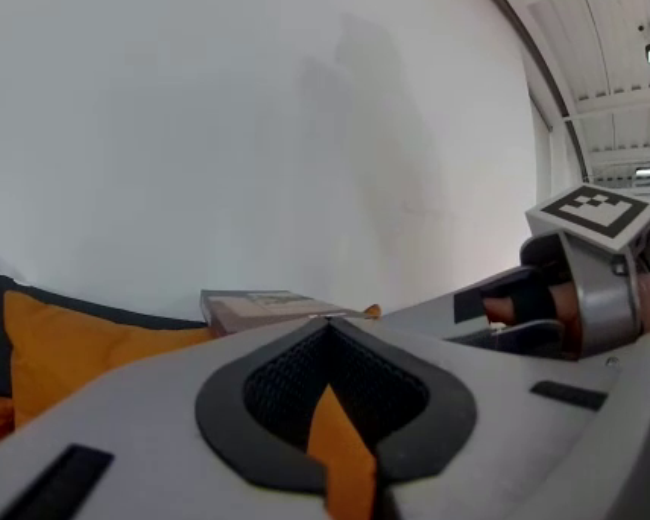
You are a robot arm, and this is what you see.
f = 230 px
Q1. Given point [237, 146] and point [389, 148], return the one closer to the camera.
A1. Point [237, 146], by the look of it.

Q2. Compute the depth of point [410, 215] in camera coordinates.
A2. 57.1 centimeters from the camera.

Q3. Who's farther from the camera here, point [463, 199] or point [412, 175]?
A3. Point [463, 199] is farther.

